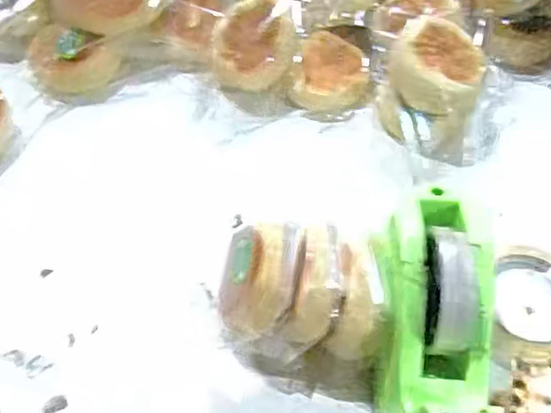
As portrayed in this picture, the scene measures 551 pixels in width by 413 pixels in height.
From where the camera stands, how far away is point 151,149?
1.934ft

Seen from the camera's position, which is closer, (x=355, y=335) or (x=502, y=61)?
(x=355, y=335)

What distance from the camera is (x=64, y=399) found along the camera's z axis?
47.4cm

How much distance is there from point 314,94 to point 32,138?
0.893 feet

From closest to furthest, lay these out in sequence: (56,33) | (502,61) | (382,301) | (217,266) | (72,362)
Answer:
(382,301), (72,362), (217,266), (56,33), (502,61)

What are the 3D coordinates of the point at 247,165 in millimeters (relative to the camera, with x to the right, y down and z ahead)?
(-26, -38, 588)

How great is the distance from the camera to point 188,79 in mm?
627

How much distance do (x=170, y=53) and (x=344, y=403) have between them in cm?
35.0

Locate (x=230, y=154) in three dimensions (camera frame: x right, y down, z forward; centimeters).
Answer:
(-4.2, -4.8, 59.0)

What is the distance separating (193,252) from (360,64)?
0.26 meters

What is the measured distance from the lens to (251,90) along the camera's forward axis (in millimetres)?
607

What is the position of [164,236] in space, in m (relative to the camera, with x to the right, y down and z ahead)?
(-0.096, 0.025, 0.547)

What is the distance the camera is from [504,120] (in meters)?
0.65

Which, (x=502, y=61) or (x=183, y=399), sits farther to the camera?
(x=502, y=61)

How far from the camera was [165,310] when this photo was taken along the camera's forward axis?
51.5cm

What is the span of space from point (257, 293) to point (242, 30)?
277mm

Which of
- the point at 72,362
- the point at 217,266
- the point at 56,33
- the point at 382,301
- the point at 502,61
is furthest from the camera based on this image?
the point at 502,61

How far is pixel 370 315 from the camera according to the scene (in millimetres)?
446

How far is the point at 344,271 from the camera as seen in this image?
17.67 inches

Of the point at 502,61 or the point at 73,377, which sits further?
the point at 502,61

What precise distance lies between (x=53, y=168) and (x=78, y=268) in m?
0.11

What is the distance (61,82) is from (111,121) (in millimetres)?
60

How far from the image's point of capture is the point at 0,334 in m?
0.50
